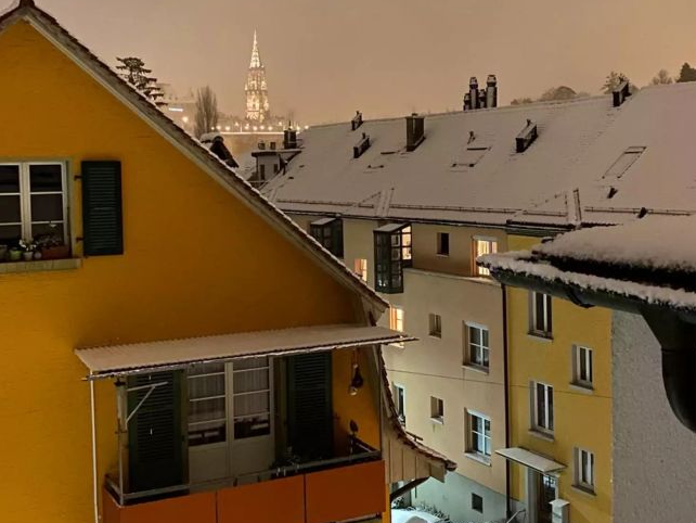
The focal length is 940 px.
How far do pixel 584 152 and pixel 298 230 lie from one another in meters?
13.5

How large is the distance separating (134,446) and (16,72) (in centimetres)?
386

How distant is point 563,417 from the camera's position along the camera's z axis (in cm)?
1932

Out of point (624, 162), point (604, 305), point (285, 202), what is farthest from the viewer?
point (285, 202)

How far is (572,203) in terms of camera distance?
2027 cm

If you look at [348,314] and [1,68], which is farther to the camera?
[348,314]

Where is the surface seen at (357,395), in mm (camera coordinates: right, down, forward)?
(105, 1524, 10744)

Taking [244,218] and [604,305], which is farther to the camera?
[244,218]

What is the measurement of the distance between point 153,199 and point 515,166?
15.0 meters

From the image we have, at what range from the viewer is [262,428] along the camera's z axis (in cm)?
1028

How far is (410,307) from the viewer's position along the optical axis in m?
23.9

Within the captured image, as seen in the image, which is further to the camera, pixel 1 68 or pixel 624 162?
pixel 624 162

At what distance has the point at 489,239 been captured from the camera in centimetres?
2178

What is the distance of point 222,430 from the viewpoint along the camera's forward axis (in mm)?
10096

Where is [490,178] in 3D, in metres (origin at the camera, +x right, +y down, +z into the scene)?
(3.55, -2.06, 23.47)

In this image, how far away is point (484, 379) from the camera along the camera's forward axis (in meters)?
21.4

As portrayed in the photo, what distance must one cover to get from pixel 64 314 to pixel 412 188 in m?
17.2

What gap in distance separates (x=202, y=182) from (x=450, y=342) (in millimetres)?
13319

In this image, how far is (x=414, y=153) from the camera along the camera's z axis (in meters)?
28.4

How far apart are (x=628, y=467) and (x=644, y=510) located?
20 cm

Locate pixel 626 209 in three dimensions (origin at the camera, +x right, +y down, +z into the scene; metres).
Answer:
(5.61, -1.04, 18.97)

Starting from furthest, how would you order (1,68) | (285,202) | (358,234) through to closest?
1. (285,202)
2. (358,234)
3. (1,68)

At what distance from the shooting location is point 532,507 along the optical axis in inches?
813
